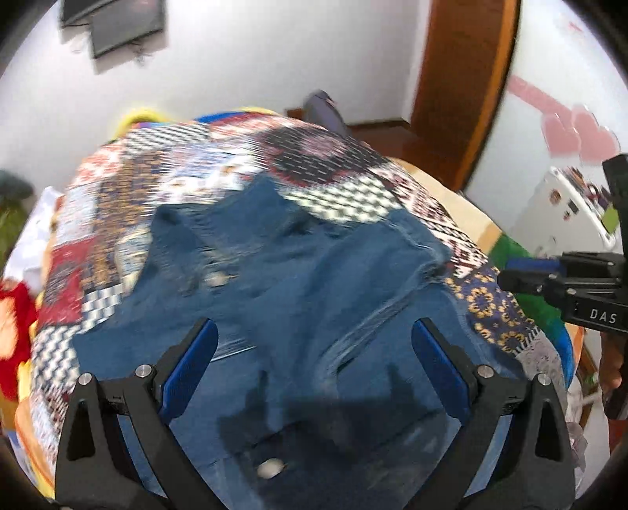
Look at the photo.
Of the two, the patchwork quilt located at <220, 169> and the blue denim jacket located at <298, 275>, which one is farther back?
The patchwork quilt.
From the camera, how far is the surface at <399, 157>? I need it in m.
Roughly 1.586 m.
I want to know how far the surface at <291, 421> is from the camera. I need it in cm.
Roughly 17.0 cm.
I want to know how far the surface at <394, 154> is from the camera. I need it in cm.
Roughly 159.9 cm.
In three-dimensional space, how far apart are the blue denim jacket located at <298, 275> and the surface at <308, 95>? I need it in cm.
Roughly 159.2 cm.
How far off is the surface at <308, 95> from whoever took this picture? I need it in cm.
Roughly 140.3 cm.
